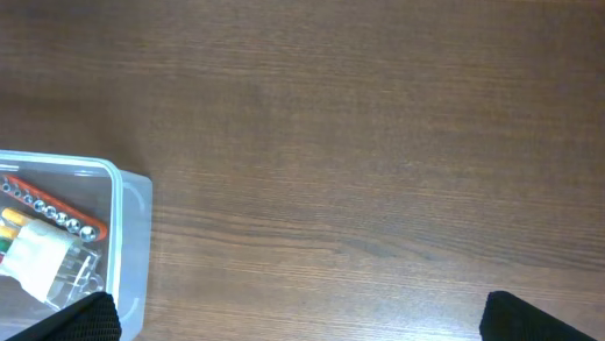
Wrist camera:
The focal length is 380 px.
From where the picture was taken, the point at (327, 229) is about 0.39 m away.
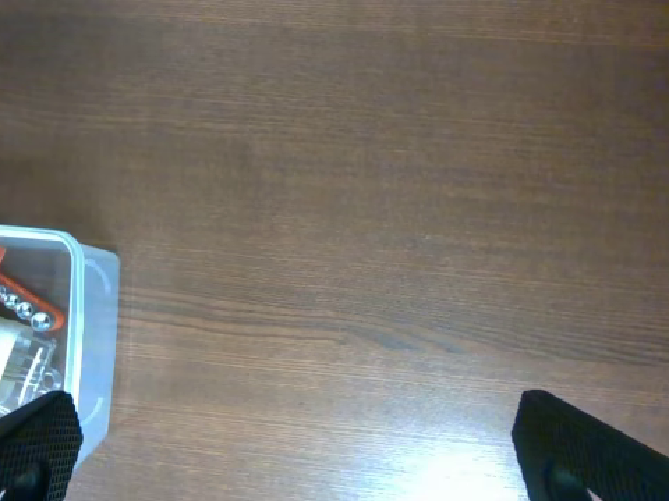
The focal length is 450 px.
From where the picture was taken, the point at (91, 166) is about 0.38 m away.
